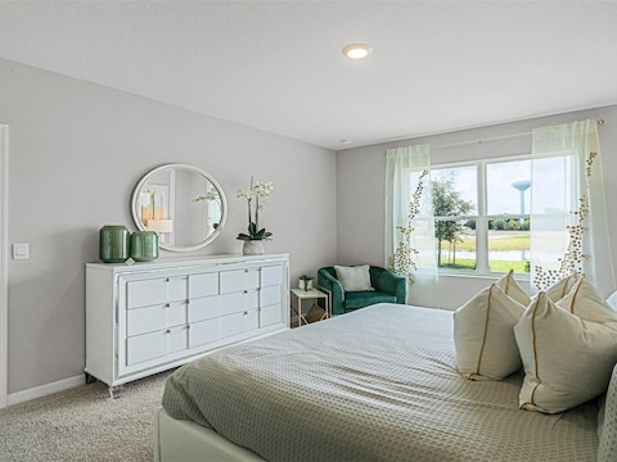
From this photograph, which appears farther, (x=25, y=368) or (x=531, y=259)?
(x=531, y=259)

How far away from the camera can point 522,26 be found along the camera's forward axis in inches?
86.4

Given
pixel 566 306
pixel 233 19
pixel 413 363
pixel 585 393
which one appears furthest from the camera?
pixel 233 19

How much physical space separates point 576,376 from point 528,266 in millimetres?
3275

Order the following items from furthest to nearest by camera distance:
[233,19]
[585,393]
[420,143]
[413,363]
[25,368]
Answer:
[420,143] > [25,368] > [233,19] > [413,363] > [585,393]

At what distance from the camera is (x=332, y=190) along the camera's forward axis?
5603 mm

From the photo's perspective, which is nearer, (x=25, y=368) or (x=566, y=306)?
(x=566, y=306)

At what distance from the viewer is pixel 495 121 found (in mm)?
4141

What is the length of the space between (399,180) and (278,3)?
3261 mm

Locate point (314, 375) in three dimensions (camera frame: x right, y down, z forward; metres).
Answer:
(0.03, 0.60, 1.65)

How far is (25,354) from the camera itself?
2912 millimetres

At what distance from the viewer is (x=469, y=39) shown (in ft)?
7.72

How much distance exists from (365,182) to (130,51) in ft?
11.1

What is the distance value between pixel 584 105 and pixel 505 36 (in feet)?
6.26

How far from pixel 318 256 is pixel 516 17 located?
3.70 metres

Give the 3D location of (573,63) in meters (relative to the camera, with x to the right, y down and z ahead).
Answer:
(1.86, -1.18, 2.68)

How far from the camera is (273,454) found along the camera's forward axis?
1418mm

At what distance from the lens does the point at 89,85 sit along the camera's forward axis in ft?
10.5

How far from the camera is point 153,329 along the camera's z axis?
3089 mm

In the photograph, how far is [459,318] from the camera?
168 centimetres

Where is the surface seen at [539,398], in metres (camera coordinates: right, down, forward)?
(0.76, 0.55, 1.27)

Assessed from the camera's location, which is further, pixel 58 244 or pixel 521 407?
pixel 58 244

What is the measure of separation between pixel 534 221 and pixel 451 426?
3.39m
